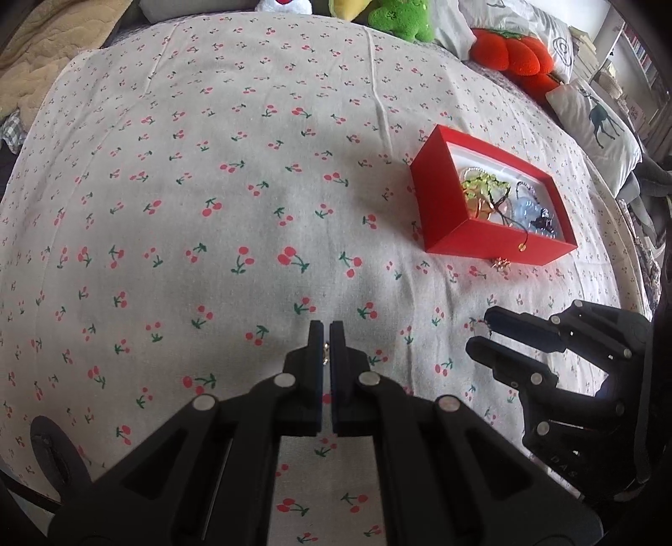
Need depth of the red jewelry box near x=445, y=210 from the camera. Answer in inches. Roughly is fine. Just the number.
7
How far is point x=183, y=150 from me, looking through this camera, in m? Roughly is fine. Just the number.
0.18
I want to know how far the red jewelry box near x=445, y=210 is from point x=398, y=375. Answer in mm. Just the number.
116
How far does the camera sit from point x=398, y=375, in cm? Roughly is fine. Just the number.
14
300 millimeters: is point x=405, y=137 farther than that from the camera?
nope
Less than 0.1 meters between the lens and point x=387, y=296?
nope
